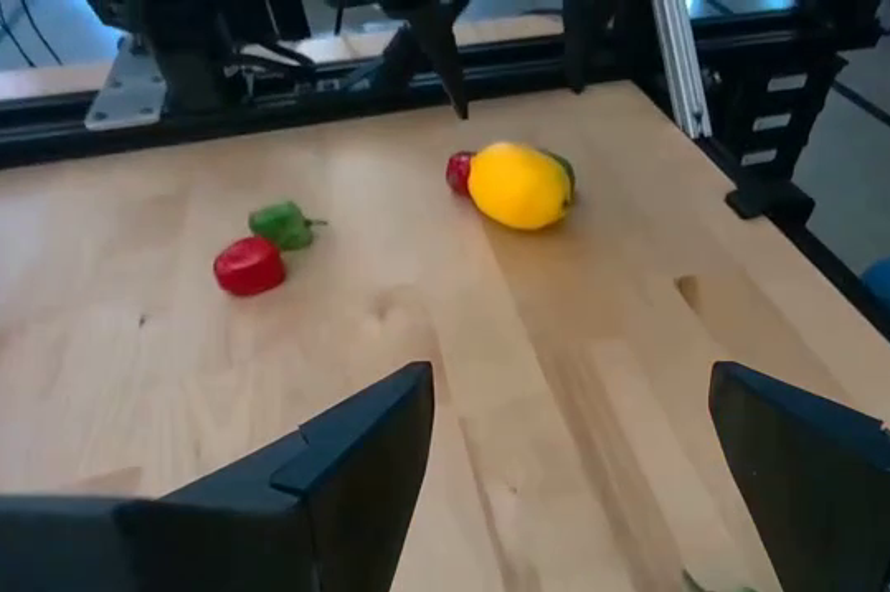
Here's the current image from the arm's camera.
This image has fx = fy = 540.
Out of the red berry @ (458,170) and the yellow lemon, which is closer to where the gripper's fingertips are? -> the yellow lemon
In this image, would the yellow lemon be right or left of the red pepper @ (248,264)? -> right
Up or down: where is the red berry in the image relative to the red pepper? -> up
